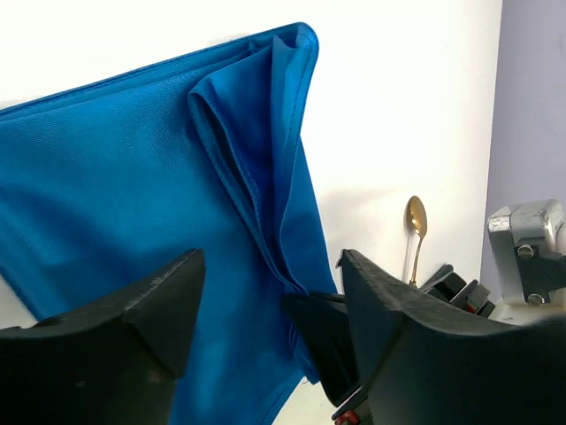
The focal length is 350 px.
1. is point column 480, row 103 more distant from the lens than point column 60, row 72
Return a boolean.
True
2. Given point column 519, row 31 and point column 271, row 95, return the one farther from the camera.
Point column 519, row 31
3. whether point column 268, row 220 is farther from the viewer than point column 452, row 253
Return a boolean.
False
